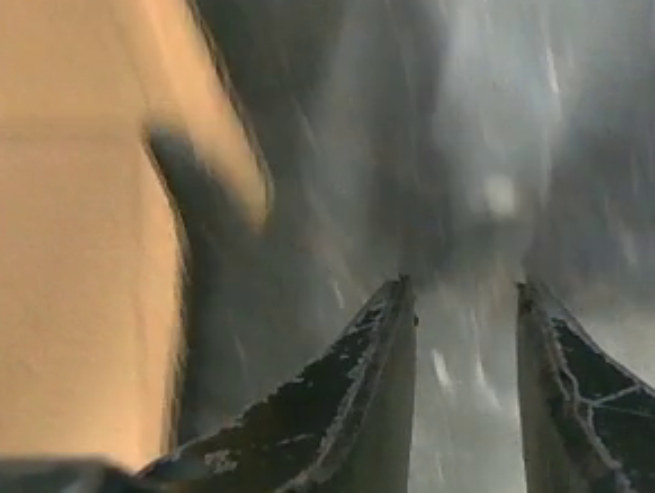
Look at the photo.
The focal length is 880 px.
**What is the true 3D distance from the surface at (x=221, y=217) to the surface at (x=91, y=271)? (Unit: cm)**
~2.8 centimetres

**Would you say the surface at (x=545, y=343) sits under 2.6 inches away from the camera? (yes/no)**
no

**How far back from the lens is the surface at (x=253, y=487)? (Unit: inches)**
~2.8 inches

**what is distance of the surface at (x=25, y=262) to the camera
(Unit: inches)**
~7.2 inches

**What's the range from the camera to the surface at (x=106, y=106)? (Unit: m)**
~0.162 metres

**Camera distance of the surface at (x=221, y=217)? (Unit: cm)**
~16.9 centimetres

